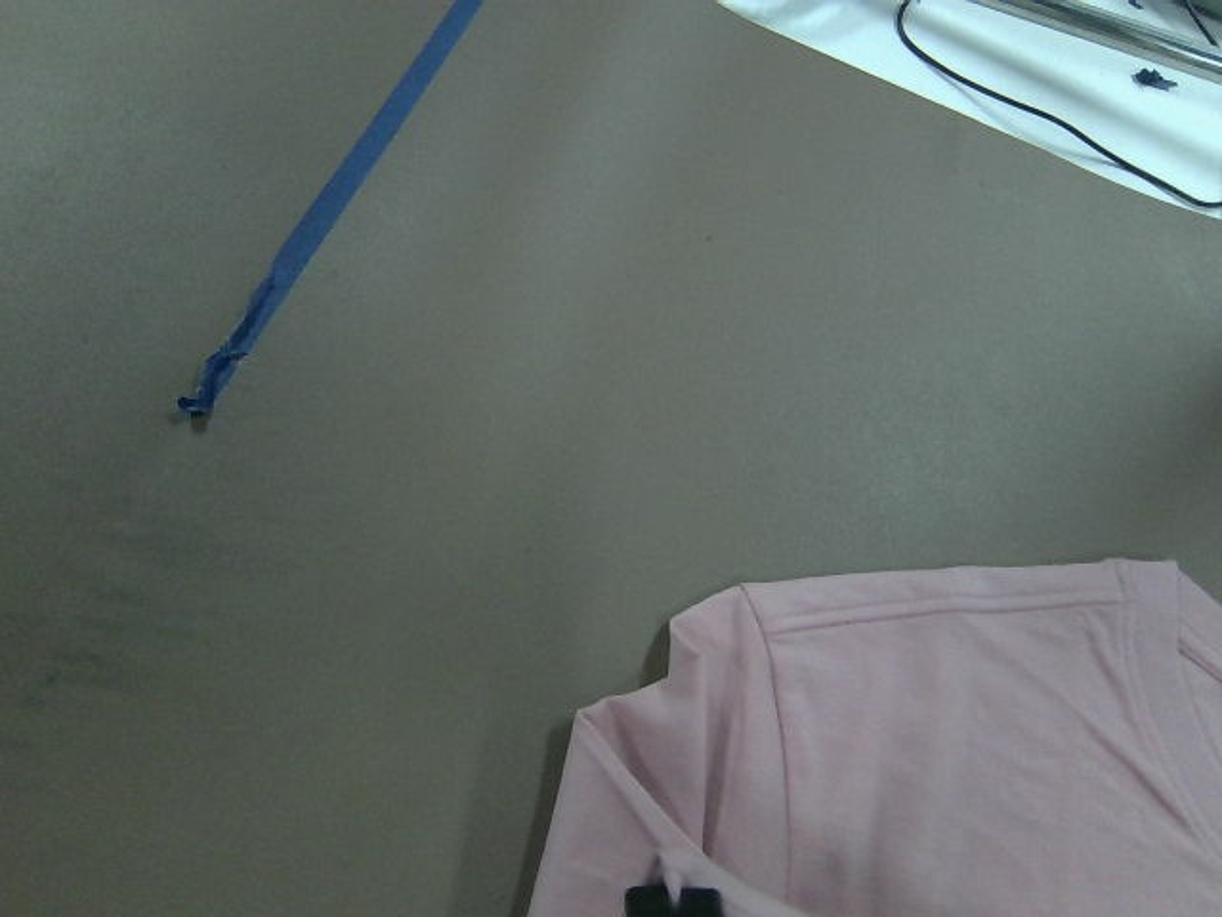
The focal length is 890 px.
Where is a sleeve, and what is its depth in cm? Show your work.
Position in the image: (673, 778)
Opposite edges: (567, 760), (782, 745)
Apparent size = sqrt((782 - 567)^2 + (760 - 745)^2) = 216 px
True size: about 6.1 cm
Distance = focal length * true size / apparent size = 890 * 6.1 / 216 = 25.1 cm
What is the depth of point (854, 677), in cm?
26.3
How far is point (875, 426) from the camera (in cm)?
30.2
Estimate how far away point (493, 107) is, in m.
0.325
